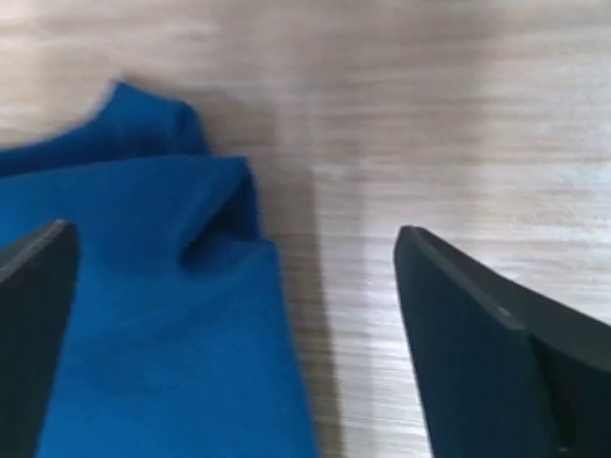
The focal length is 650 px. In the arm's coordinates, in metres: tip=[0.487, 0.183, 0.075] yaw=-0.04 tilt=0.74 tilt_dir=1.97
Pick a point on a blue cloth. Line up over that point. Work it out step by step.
Blue cloth: pixel (178, 450)
Going straight down, the gripper lands at: (301, 184)
Offset right in the picture ≈ -0.041 m
Offset up in the picture ≈ -0.102 m
Picture right, in the arm's axes = (cos(yaw), sin(yaw)) = (cos(-0.04), sin(-0.04)) = (0.999, -0.040)
Picture up, in the arm's axes = (-sin(yaw), cos(yaw)) = (0.040, 0.999)
Move = offset right × picture right + offset up × picture up = -0.041 × (0.999, -0.040) + (-0.102) × (0.040, 0.999) = (-0.045, -0.100) m
Target = tip + move = (0.487, 0.183) + (-0.045, -0.100) = (0.442, 0.083) m
Length of the move = √((-0.045)² + (-0.100)²) = 0.110 m
Lined up before moving (within 0.02 m)? 0.110 ≥ 0.02, so no
